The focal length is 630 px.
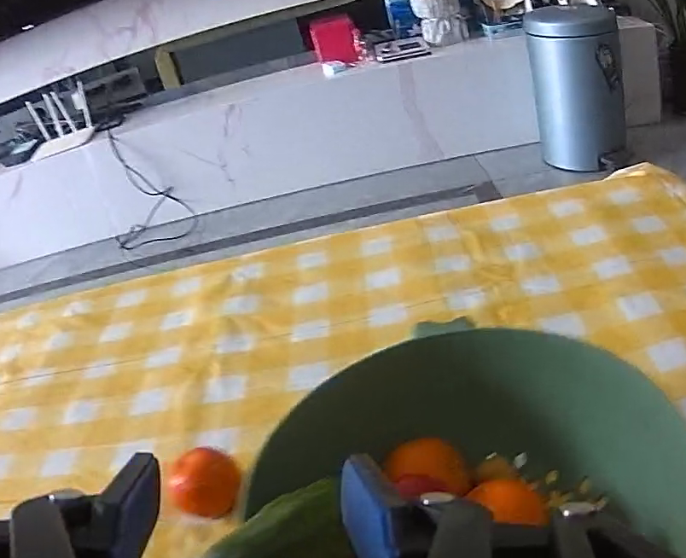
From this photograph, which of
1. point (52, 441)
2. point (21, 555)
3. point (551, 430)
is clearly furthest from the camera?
point (52, 441)

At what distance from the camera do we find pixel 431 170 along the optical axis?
69.88 inches

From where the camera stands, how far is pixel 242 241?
1.651m

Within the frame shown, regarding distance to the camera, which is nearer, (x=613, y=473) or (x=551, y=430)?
(x=613, y=473)

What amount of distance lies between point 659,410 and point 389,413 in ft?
0.458

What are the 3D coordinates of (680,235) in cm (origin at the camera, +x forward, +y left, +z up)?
(50.4, -29.7, 4.1)

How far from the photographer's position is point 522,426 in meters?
0.333

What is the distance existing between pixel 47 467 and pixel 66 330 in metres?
0.200

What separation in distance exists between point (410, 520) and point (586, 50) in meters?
1.570

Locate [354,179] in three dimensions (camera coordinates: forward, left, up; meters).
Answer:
(1.839, -0.036, 0.287)

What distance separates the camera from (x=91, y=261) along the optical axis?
177.3 cm

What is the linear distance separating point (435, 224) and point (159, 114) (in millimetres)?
1415

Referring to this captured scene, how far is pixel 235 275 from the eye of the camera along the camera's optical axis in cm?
61.3

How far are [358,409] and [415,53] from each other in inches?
61.54

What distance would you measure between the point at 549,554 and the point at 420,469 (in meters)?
0.231

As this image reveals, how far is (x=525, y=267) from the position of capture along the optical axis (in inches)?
20.40

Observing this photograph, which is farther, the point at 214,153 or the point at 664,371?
the point at 214,153

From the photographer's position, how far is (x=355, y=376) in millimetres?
325

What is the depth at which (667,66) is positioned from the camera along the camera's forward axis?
1754 mm

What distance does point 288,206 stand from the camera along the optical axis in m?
1.774

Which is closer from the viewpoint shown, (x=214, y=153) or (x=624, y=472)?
(x=624, y=472)

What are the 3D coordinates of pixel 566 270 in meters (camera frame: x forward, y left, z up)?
(0.500, -0.183, 0.009)

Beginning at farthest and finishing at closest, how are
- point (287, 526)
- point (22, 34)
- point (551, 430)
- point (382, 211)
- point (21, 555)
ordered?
point (22, 34), point (382, 211), point (551, 430), point (287, 526), point (21, 555)
